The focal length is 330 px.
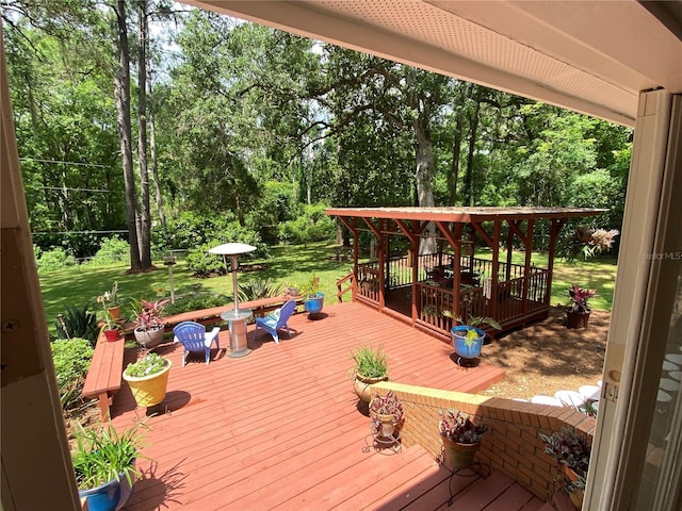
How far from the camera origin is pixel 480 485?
2875 millimetres

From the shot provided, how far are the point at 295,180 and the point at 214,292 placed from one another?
23.6m

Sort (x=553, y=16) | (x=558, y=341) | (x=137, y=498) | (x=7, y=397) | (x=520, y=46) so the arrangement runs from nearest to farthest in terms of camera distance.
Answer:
(x=7, y=397), (x=553, y=16), (x=520, y=46), (x=137, y=498), (x=558, y=341)

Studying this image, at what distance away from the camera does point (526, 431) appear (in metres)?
2.70

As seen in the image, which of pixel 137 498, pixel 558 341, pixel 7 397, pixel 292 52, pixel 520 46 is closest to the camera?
pixel 7 397

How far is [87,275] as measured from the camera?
16.1 meters

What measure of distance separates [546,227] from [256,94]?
1429 centimetres

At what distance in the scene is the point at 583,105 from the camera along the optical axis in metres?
1.95

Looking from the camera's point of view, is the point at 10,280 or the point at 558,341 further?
the point at 558,341

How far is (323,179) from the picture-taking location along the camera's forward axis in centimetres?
1811

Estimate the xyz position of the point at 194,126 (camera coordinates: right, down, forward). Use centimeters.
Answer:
(-607, -536, 1385)

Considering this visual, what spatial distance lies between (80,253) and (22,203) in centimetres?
2478

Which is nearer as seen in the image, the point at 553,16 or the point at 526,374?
the point at 553,16

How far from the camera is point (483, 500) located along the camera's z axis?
270 centimetres

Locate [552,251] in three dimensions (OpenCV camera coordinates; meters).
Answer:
(4.96, -0.09, 7.84)

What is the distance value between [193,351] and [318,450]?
3492 millimetres

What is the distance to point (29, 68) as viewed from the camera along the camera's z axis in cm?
950

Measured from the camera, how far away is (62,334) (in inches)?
261

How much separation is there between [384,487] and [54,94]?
26.8 m

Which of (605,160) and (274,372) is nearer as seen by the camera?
(274,372)

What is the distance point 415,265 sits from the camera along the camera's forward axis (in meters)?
7.04

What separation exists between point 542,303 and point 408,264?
13.1 feet

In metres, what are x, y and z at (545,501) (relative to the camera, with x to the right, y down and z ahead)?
(1.59, 1.92, 2.61)
